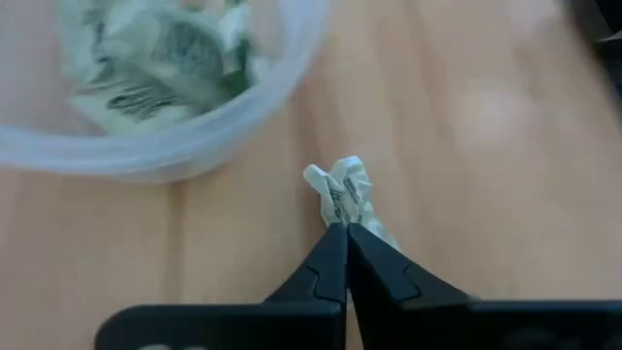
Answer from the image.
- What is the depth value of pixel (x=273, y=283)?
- The camera is separated from pixel (x=273, y=283) by 10.5 centimeters.
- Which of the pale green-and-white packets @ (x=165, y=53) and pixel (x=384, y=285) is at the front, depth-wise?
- For the pale green-and-white packets @ (x=165, y=53) versus pixel (x=384, y=285), closer to the camera is pixel (x=384, y=285).
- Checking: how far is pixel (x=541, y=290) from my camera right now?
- Measured from the camera, pixel (x=541, y=290) is 12.2 centimeters away.
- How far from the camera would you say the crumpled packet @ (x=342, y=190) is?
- The camera is separated from the crumpled packet @ (x=342, y=190) by 11.3 centimeters.
